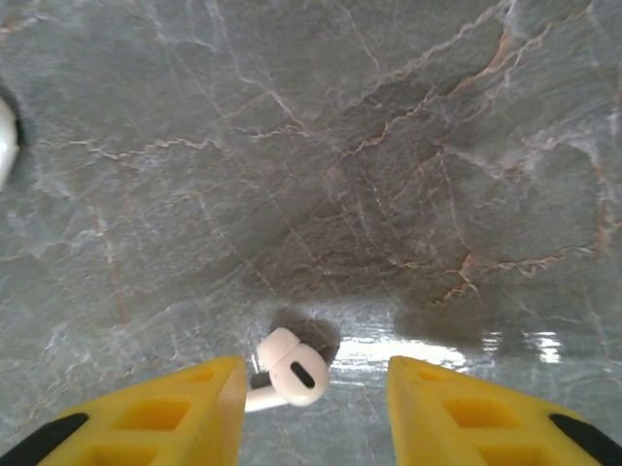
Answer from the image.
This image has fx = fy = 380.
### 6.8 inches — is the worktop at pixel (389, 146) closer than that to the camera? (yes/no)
Yes.

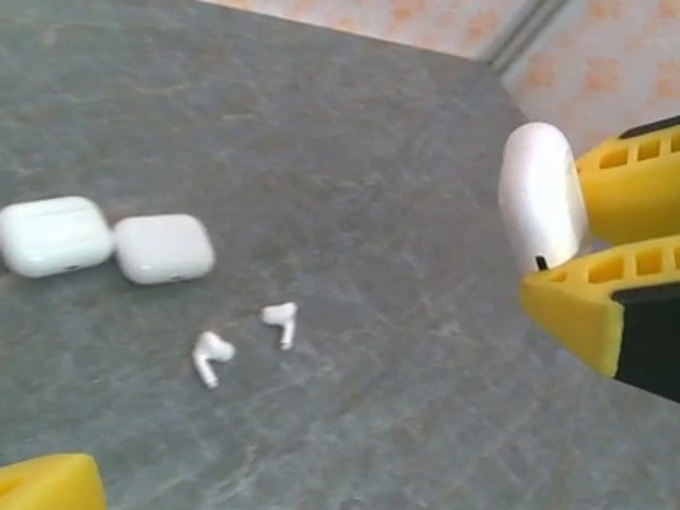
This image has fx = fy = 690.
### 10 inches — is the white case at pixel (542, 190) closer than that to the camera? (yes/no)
Yes.

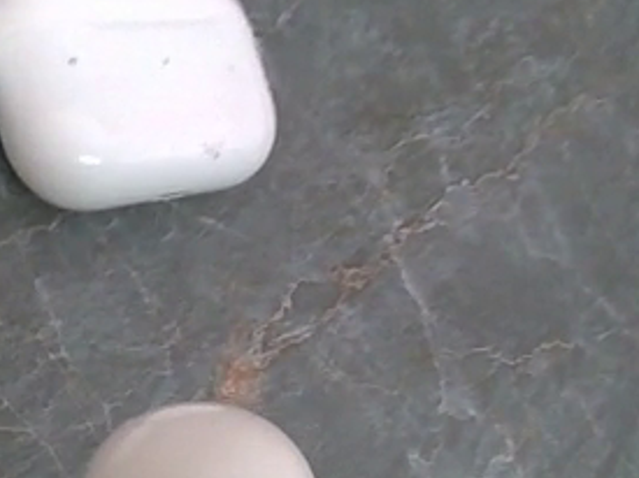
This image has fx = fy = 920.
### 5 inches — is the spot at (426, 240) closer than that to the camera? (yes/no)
No.

